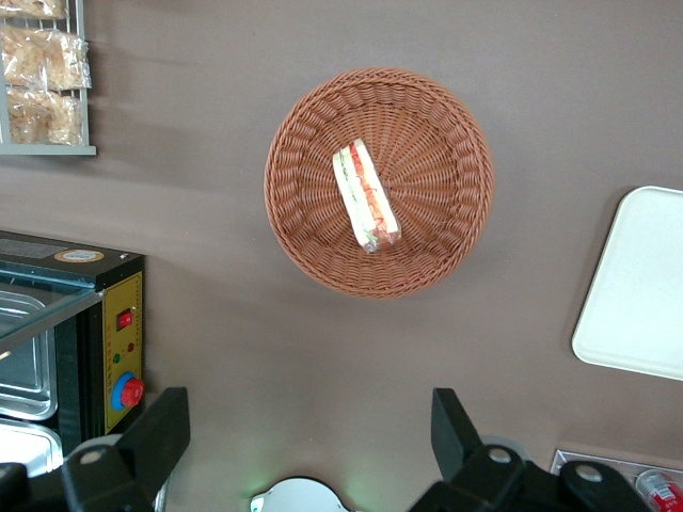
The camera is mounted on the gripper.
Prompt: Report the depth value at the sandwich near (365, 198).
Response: 495 millimetres

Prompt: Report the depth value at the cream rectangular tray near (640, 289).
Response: 585 millimetres

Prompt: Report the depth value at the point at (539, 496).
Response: 97 millimetres

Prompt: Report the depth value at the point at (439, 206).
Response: 570 millimetres

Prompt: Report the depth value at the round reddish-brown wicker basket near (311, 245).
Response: 589 millimetres

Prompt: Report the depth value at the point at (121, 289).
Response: 585 millimetres

